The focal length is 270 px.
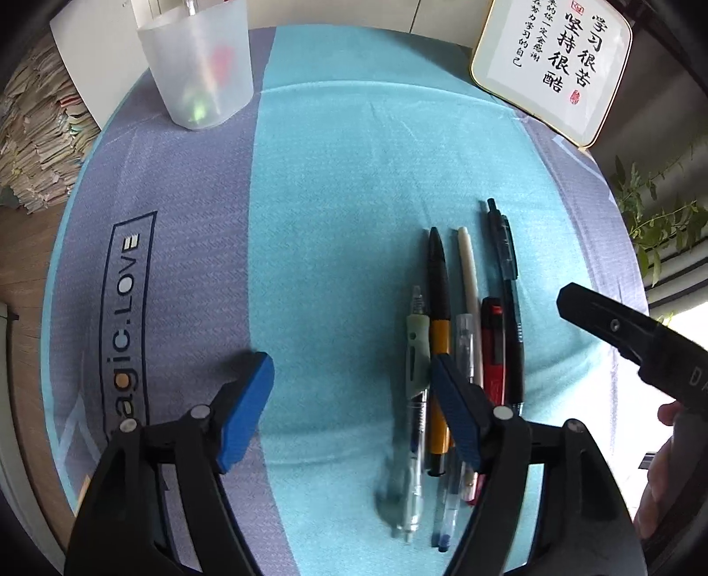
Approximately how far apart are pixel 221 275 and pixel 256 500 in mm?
117

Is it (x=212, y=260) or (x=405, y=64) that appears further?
(x=405, y=64)

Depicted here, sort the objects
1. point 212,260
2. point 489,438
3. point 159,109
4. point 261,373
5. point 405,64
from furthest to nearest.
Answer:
point 405,64
point 159,109
point 212,260
point 261,373
point 489,438

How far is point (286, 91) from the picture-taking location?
173 mm

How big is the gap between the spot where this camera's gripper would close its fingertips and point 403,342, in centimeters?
2.5

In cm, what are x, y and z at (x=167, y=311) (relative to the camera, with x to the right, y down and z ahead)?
(-9.9, 1.1, 11.8)

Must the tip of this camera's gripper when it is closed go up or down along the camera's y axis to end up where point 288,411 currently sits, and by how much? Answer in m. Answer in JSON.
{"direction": "down", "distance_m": 0.022}

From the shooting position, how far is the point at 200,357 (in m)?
0.115

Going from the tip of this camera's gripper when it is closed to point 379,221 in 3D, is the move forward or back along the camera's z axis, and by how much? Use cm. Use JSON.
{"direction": "forward", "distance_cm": 1.9}

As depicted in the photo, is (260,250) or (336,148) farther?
(336,148)

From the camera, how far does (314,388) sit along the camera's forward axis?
0.120 metres

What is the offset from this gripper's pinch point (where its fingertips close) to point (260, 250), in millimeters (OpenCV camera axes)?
(-50, -55, 5)

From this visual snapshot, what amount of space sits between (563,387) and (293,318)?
0.180 metres

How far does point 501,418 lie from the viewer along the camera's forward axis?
7.1 centimetres

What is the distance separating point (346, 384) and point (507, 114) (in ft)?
0.949

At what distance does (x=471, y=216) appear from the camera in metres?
0.161

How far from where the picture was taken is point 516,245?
0.527ft

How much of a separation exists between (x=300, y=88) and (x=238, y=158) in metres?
0.090

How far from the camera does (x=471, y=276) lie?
0.142 meters

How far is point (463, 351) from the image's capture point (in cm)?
13.0

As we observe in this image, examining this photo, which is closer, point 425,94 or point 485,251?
point 485,251

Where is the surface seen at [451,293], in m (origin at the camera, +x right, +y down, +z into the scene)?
(0.052, 0.002, 0.143)

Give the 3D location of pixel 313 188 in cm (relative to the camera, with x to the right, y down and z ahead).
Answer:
(-2.5, -5.9, 15.0)

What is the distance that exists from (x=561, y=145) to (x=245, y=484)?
41.2 centimetres

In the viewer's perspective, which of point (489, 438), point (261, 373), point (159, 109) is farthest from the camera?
point (159, 109)

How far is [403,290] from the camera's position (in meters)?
0.140

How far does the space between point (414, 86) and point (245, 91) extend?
0.149 m
